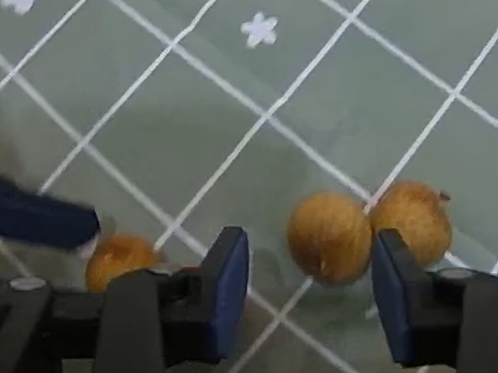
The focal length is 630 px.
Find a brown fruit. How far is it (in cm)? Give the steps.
Location: (412, 208)
Edge pixels: (382, 193), (451, 242)
Span in the image = √((451 − 382)² + (242 − 193)²) = 85 px
Real span ≈ 2.6 cm
Distance = focal length × real span / span in the image = 630 × 2.6 / 85 = 19.3 cm
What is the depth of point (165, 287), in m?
0.100
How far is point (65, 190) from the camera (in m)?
0.209
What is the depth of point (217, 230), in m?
0.202
